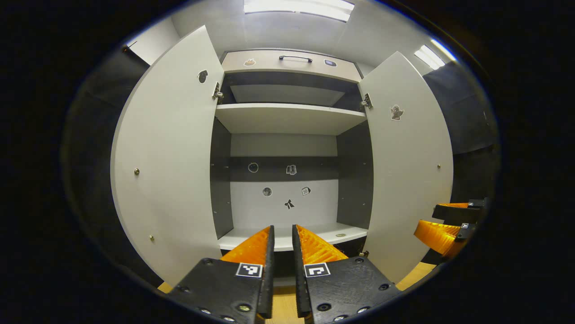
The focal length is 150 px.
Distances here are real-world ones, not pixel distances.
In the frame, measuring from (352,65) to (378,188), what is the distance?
19.61 inches

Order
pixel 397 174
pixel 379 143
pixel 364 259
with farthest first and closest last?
pixel 379 143 > pixel 397 174 > pixel 364 259

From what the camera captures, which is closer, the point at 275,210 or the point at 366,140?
the point at 366,140

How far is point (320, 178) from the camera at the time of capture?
0.615 metres

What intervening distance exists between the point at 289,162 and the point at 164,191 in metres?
0.493

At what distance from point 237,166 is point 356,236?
0.533 metres

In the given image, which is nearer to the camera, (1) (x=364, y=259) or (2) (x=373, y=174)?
(1) (x=364, y=259)

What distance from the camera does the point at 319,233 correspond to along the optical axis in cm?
45.6

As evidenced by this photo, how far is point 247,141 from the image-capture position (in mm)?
582

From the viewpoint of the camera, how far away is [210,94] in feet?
0.931

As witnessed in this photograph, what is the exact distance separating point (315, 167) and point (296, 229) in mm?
497

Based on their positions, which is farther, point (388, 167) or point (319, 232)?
point (319, 232)

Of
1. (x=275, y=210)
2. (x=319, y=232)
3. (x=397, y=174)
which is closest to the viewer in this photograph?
(x=397, y=174)

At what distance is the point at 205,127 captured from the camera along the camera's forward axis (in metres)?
0.296

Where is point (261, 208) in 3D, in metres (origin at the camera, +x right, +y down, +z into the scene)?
(-0.105, 0.209, 0.571)

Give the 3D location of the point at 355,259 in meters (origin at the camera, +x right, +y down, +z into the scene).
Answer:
(0.043, 0.067, 0.063)

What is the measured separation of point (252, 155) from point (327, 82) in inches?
16.98

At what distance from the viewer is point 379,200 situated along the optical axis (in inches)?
13.58

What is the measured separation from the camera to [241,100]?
0.545m

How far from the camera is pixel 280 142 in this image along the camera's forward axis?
0.603m

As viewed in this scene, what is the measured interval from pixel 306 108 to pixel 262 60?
0.236 m

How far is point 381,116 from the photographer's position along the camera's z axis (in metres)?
0.325

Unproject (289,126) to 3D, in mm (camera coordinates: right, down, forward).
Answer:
(9, -157, 514)
